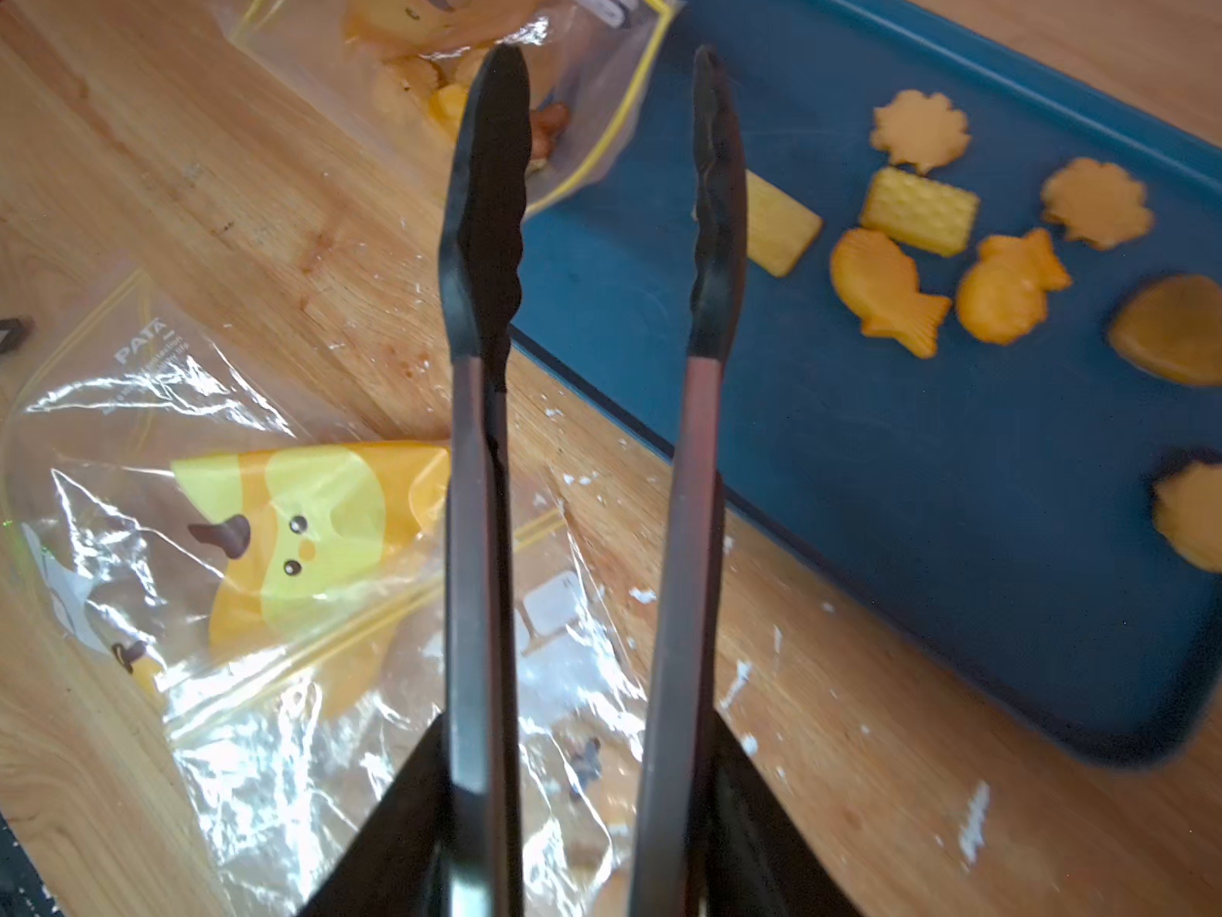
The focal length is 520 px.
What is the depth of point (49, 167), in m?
0.323
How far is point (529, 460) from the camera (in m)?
0.259
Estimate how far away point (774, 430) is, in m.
0.248
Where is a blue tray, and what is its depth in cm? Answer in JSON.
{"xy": [952, 477], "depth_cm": 23.6}
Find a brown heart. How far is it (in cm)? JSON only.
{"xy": [1174, 338], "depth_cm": 22.9}
